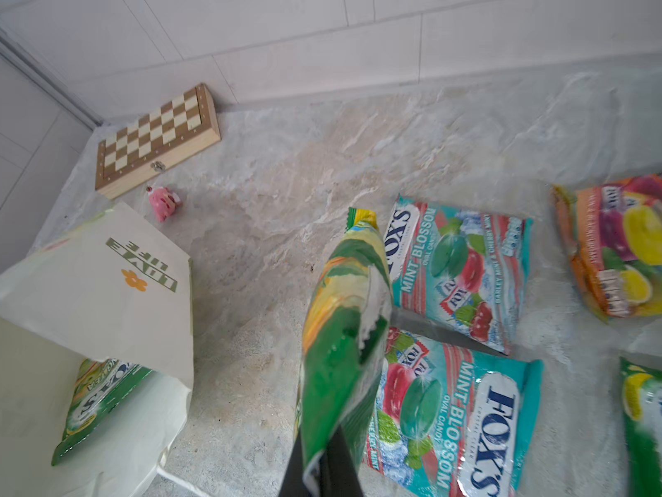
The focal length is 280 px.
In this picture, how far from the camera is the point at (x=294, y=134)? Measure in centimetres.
About 45.6cm

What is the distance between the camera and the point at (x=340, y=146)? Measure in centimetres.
About 42.1cm

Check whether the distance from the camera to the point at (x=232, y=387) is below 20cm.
No

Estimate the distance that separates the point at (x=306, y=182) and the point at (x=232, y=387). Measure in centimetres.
About 27.2cm

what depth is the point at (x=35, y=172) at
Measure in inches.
About 22.6in

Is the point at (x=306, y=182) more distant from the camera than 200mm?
Yes

